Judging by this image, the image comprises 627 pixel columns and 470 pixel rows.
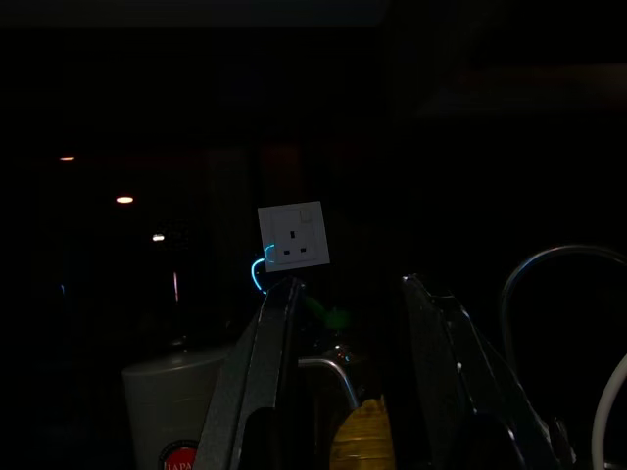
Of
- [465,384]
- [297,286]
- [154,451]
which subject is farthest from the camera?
[154,451]

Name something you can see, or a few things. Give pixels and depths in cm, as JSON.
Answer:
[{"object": "wall socket", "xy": [294, 235], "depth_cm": 52.0}, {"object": "yellow soap bottle", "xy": [362, 440], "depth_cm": 42.7}]

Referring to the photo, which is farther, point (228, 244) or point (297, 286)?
point (228, 244)

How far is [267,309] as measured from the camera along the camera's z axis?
87 mm

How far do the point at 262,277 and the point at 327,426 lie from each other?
19.3cm

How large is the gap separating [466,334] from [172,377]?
330 millimetres

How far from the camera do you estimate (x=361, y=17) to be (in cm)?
54.6

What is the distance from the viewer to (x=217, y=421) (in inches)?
2.56

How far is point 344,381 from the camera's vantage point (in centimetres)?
30.2

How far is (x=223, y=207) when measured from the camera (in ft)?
1.700

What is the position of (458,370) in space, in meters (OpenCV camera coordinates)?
(0.025, 0.025, 0.071)

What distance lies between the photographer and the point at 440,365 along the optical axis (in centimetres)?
7.9

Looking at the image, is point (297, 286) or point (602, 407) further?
point (602, 407)

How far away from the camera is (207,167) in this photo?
523 millimetres

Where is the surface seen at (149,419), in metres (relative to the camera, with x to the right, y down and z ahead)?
(-0.151, 0.164, 0.345)

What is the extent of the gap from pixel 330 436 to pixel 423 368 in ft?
1.278

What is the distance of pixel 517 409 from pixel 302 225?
18.23 inches

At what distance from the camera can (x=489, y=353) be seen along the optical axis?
7.5 cm
